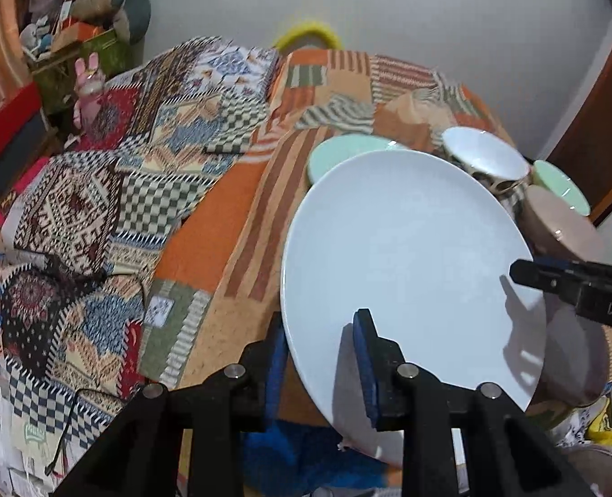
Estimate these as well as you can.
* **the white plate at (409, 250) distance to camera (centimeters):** 14.9
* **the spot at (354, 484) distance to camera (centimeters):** 14.2
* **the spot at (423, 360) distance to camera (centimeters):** 12.9
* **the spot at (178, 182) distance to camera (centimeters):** 41.4
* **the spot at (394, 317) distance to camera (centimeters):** 13.4
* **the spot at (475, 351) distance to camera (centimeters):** 13.7
